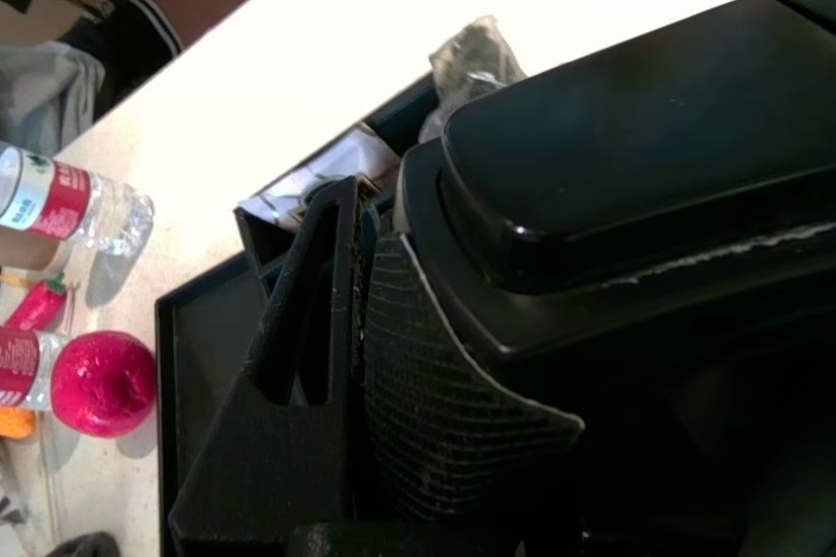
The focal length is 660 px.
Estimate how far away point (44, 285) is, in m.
0.634
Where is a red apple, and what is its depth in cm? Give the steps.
Location: (104, 382)
Endpoints: (102, 331), (102, 438)
Apparent size = 438 - 331 = 107 px
Actual size ≈ 7.8 cm
Distance from the camera = focal length · actual size / apparent size = 660 · 7.8 / 107 = 48.1 cm
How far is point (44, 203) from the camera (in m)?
0.521
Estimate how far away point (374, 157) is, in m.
0.318
